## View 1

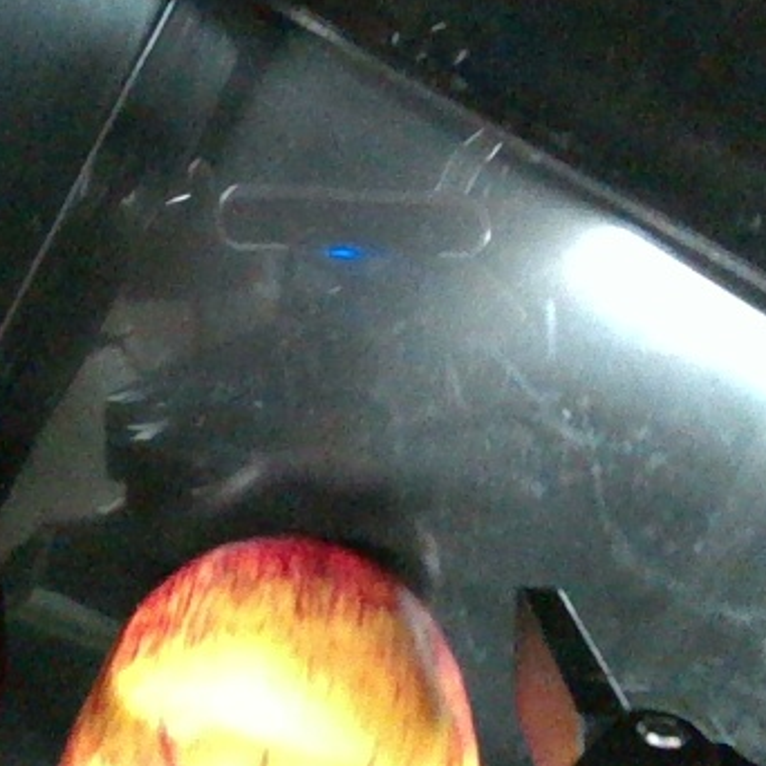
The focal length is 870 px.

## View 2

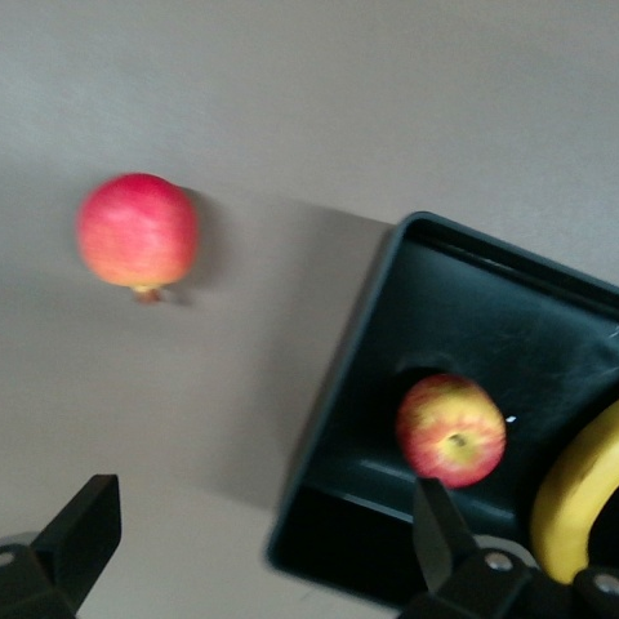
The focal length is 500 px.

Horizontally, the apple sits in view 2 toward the right.
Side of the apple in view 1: left.
